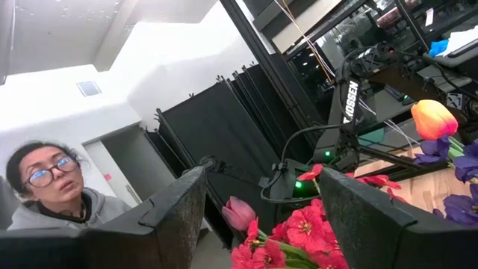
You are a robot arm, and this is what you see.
1. What's the approach distance from the fingertips to the orange flower at (435,122)?
~5.2 inches
2. Is the orange flower at (435,122) right of the gripper or left of it?
right
